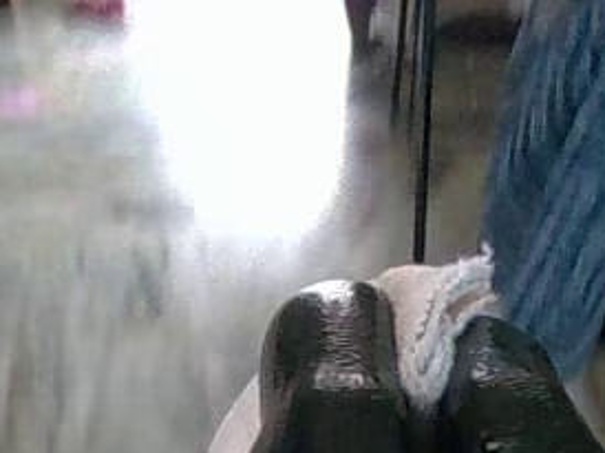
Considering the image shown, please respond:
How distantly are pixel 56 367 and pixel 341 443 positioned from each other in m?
1.278

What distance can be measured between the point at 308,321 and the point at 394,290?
0.036 ft

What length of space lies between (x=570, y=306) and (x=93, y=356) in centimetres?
80.8

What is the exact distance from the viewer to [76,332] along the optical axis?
4.429ft

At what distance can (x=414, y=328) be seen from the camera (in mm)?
84

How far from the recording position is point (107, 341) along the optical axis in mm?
1330

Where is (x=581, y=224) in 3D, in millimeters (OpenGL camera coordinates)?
(214, 1, -675)

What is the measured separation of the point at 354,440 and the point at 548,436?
0.015 metres

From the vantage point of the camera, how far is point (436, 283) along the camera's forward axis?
8.9 centimetres

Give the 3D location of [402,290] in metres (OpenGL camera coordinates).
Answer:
(0.010, -0.007, -0.089)

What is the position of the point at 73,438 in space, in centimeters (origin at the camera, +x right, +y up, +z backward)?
(-29.6, -27.7, -116.1)

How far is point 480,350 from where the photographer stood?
80 mm

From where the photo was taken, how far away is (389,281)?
0.094m

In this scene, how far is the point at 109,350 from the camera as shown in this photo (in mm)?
1314

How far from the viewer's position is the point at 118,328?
1361 millimetres

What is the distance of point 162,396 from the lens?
123.1cm
